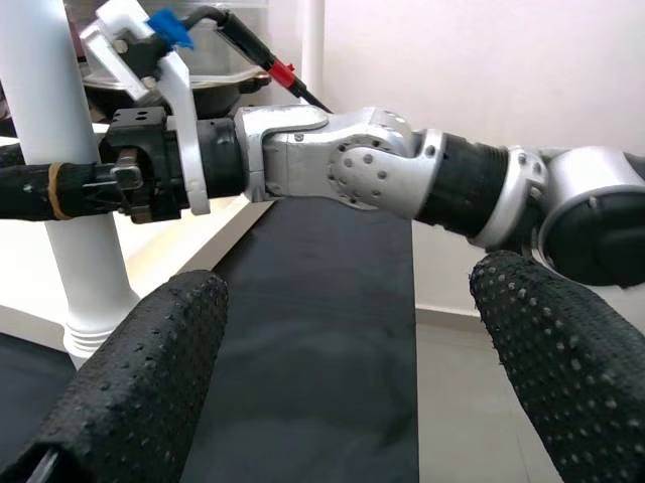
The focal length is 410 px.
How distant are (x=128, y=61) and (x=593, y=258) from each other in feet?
0.843

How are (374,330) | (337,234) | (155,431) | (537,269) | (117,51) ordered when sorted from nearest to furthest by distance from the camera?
(155,431) < (537,269) < (117,51) < (374,330) < (337,234)

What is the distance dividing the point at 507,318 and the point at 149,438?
71 mm

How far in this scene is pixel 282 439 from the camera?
0.272 m

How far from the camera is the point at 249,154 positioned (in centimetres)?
22.6

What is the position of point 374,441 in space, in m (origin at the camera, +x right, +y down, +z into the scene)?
(0.035, 0.133, 0.279)

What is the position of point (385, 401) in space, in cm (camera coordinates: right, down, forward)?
(4.6, 11.7, 30.6)

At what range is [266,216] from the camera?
516 millimetres

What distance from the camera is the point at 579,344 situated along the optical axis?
0.220 feet

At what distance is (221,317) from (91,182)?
0.501ft

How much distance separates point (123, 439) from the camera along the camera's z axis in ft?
0.188

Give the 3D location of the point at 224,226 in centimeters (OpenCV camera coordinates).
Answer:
(-10.4, -2.0, 43.1)

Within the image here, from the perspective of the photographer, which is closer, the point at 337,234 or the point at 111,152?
the point at 111,152

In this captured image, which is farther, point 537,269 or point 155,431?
point 537,269

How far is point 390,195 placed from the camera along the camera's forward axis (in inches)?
9.15

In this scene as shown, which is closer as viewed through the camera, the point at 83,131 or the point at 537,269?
the point at 537,269

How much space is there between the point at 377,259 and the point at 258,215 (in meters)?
0.154

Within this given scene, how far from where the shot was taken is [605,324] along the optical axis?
6.8 centimetres

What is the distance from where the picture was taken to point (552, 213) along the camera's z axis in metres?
0.214

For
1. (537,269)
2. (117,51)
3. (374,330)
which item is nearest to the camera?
(537,269)

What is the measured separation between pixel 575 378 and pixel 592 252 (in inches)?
6.91

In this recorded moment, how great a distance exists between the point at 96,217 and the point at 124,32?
0.099m

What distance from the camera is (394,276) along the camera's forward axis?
44.3 centimetres
